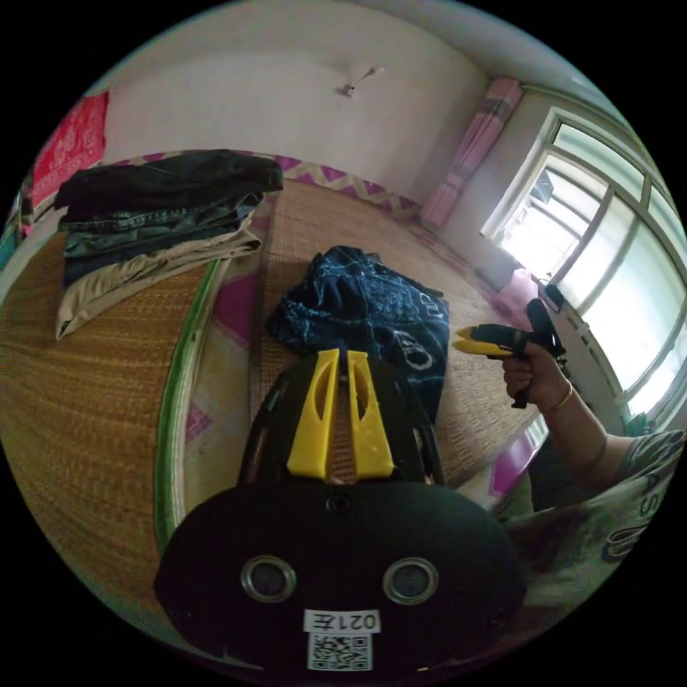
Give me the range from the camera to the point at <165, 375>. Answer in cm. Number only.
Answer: 21.6
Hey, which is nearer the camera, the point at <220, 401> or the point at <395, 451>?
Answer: point at <395, 451>
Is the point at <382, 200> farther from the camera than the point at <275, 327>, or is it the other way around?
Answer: point at <382, 200>
